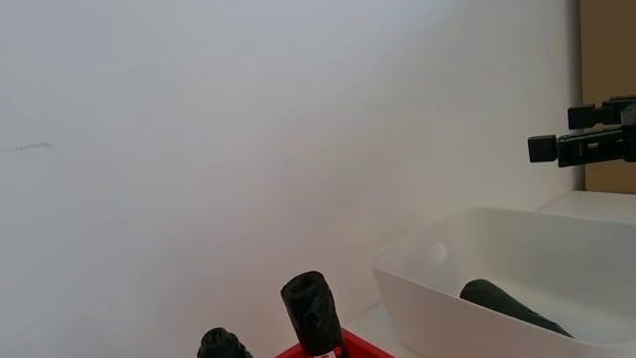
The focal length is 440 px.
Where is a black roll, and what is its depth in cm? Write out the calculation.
Position in the image: (307, 294)
Opposite edges: (306, 354), (343, 340)
Size in pixels = sqrt((343 - 306)**2 + (354 - 340)**2) = 40 px
Real size ~ 3.7 cm
Depth = focal length * real size / size in pixels = 440 * 3.7 / 40 = 40.7 cm
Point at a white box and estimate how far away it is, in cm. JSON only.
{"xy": [579, 271], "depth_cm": 48.4}
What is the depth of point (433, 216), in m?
0.683
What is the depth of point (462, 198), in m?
0.709
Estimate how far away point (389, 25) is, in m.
0.589
